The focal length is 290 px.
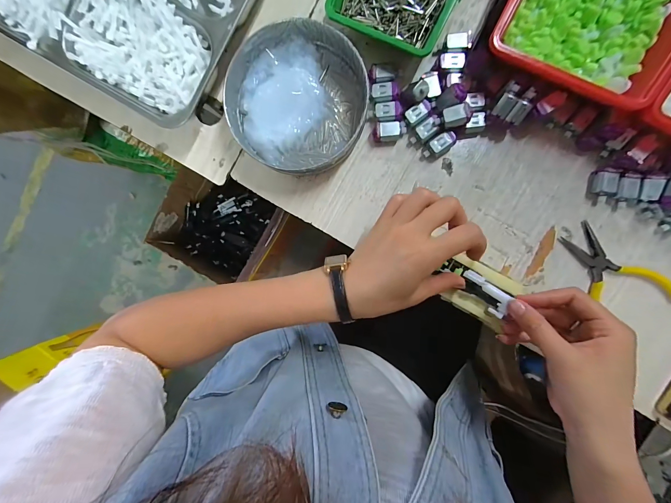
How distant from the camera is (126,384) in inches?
8.30

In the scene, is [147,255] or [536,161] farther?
[147,255]

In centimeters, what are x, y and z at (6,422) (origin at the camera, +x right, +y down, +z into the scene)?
(-20.4, 10.6, 18.0)

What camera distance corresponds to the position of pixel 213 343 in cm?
26.5

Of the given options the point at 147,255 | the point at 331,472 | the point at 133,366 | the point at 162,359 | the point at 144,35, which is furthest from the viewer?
the point at 147,255

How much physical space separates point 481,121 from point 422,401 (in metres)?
0.329

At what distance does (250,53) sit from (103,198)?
116.7 centimetres

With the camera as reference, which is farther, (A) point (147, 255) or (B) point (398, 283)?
(A) point (147, 255)

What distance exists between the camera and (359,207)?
321 mm

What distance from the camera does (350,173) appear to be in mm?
320

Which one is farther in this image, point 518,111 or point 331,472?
point 518,111

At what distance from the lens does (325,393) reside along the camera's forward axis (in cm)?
26.0

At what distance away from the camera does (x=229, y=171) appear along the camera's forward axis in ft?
1.096

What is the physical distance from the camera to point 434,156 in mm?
304

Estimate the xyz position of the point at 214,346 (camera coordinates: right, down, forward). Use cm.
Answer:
(-11.1, 8.7, 26.5)

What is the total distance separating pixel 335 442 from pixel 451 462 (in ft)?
0.325

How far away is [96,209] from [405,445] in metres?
1.372

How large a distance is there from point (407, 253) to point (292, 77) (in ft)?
0.720

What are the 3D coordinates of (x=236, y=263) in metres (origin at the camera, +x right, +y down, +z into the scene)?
(-0.268, 0.034, 0.787)

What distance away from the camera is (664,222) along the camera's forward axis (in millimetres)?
294

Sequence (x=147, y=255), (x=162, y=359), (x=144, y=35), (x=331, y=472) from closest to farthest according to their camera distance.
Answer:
(x=331, y=472) → (x=162, y=359) → (x=144, y=35) → (x=147, y=255)

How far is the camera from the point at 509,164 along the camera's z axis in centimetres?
30.5

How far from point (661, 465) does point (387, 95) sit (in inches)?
20.95
